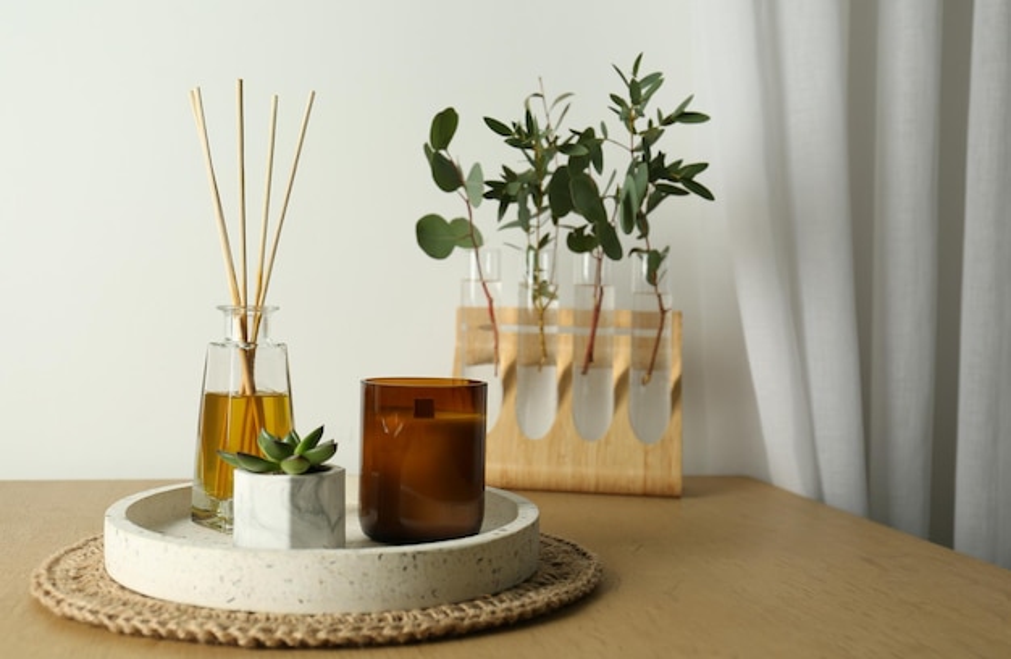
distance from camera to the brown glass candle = 3.5 feet
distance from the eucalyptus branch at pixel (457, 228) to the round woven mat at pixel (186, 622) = 1.8 feet
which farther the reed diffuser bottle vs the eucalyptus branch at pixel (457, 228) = The eucalyptus branch
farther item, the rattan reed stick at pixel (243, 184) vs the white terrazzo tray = The rattan reed stick
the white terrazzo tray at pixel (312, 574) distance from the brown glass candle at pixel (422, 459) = 0.4 feet
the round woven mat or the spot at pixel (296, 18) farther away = The spot at pixel (296, 18)
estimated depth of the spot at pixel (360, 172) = 4.9 feet
